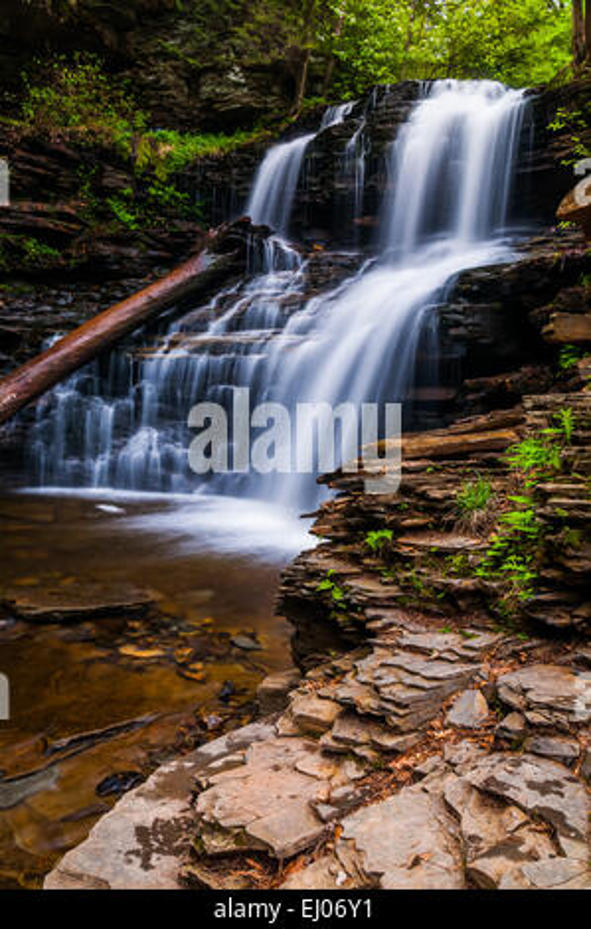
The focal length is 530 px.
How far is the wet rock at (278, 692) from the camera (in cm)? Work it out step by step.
Endpoints: (294, 668), (264, 716)
Physical size ≈ 30.2 cm
Apparent size = √((294 − 264)² + (716 − 668)²) = 57 px
Distance = focal length × physical size / apparent size = 530 × 30.2 / 57 = 280.8 cm
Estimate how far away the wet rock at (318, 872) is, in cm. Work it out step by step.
Endpoints: (279, 886), (348, 886)
Physical size ≈ 18.0 cm
Apparent size = 348 − 279 = 69 px
Distance = focal length × physical size / apparent size = 530 × 18.0 / 69 = 138.3 cm
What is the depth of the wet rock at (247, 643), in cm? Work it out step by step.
Endpoints: (230, 639), (261, 647)
Physical size ≈ 23.8 cm
Apparent size = √((261 − 230)² + (647 − 639)²) = 32 px
Distance = focal length × physical size / apparent size = 530 × 23.8 / 32 = 394.2 cm
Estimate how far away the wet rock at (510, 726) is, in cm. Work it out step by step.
Endpoints: (495, 727), (526, 727)
Physical size ≈ 10.1 cm
Apparent size = 526 − 495 = 31 px
Distance = focal length × physical size / apparent size = 530 × 10.1 / 31 = 172.7 cm
